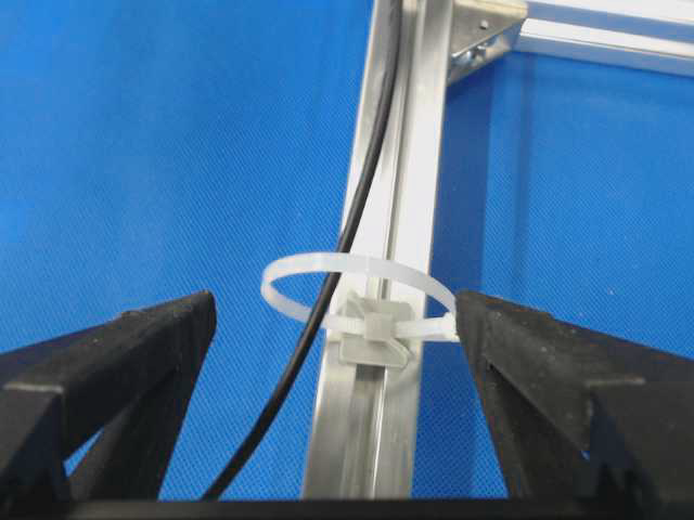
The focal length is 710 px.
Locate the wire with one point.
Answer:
(316, 326)

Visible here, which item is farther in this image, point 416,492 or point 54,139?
point 54,139

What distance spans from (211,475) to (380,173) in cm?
11.0

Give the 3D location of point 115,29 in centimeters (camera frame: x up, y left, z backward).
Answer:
(9.9, 9.3, -29.0)

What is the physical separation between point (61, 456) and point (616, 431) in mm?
72

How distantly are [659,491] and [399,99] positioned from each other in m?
0.193

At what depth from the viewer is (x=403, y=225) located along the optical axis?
229mm

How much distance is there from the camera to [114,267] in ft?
0.796

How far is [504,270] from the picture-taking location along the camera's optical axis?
0.251 meters

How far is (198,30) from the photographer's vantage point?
292mm

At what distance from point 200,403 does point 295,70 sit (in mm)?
140

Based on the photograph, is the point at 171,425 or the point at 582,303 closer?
the point at 171,425

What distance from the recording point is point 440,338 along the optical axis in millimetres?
198

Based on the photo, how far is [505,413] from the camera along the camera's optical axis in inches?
5.18

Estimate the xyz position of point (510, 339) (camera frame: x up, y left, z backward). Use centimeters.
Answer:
(-1.3, -3.0, -12.8)

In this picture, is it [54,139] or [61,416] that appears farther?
[54,139]

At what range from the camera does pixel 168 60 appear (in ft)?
0.933

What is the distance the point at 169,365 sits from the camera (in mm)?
132
